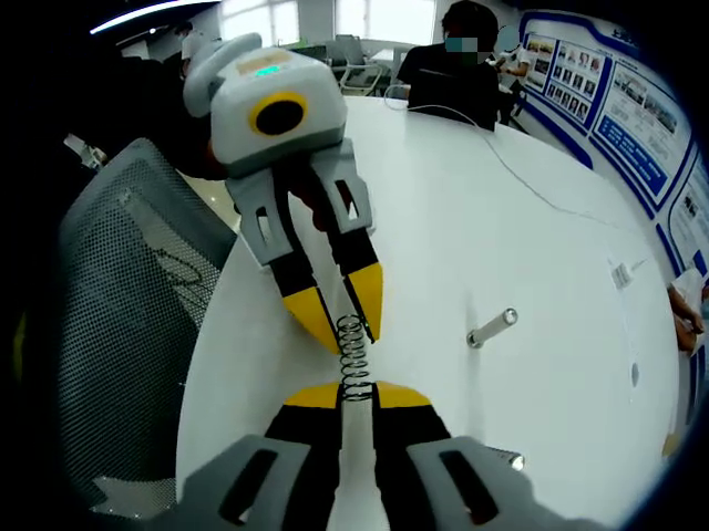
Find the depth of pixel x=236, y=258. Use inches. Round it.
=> 9 in
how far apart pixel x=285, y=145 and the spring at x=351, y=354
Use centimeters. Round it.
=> 13 cm
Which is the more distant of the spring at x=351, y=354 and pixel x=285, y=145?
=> the spring at x=351, y=354
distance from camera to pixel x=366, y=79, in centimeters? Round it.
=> 162 cm
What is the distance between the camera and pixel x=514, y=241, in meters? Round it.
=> 0.24 m
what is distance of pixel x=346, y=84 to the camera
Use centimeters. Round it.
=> 159 cm
